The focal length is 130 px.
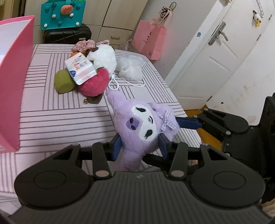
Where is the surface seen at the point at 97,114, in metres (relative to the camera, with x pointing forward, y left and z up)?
(0.225, 0.076, -0.015)

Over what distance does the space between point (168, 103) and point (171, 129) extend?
17.7 cm

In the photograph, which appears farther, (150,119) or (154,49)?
(154,49)

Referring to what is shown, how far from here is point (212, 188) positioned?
0.139ft

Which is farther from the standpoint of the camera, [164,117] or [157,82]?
[157,82]

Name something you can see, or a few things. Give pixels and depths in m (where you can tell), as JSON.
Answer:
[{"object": "tissue pack", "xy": [80, 68], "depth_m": 0.200}, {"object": "white mesh puff", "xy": [131, 70]}, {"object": "white door", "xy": [215, 56], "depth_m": 0.886}, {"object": "purple plush doll", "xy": [137, 124], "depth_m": 0.151}]

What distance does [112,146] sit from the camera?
113 millimetres

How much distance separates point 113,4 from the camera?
81.1cm

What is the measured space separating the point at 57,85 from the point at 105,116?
0.109m

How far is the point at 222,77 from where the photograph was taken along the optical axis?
3.927ft

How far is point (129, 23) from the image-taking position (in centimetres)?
106.0

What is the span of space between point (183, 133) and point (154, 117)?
16.1 centimetres

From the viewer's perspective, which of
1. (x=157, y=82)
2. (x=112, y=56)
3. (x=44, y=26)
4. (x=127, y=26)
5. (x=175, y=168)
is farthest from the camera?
(x=127, y=26)

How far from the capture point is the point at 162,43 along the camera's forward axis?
862mm

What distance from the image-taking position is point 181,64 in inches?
33.16

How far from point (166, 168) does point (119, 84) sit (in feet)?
0.755

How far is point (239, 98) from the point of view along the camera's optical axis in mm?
1197

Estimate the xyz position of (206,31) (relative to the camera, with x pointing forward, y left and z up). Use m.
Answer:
(0.654, -0.446, 0.488)
